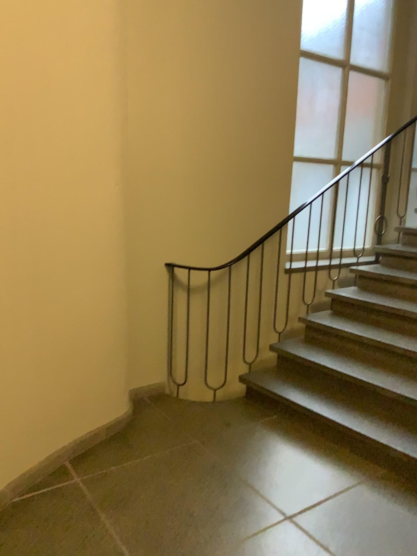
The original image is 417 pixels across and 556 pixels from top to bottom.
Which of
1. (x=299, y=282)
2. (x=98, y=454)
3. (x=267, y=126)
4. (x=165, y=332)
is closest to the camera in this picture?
(x=98, y=454)

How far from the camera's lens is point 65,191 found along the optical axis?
7.15 ft

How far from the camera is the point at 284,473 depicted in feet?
7.64

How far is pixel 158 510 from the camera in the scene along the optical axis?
2.02 m

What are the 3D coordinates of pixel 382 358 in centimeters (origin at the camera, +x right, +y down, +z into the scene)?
(115, 57, 305)

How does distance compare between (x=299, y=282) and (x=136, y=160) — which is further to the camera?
(x=299, y=282)

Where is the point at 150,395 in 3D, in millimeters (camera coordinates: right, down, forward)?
(-390, 832, 3117)

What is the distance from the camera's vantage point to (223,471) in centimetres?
233

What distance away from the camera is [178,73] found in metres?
2.93

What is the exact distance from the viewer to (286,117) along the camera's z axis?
3525mm

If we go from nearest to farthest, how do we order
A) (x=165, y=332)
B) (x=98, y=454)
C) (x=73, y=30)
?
(x=73, y=30) < (x=98, y=454) < (x=165, y=332)

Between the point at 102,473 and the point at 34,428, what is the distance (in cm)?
40

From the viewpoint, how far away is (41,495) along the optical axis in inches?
82.0

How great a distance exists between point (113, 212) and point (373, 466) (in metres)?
1.92

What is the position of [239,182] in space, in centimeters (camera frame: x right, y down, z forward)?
(23, -65, 336)

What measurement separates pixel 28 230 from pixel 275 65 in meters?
2.31

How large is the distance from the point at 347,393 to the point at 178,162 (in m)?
1.82

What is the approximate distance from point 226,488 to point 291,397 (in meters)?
0.83

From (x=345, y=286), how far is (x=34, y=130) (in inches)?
113

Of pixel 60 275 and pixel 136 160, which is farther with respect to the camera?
pixel 136 160

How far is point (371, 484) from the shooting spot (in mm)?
2270

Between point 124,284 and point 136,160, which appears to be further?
point 136,160

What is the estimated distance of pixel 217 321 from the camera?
3449 mm
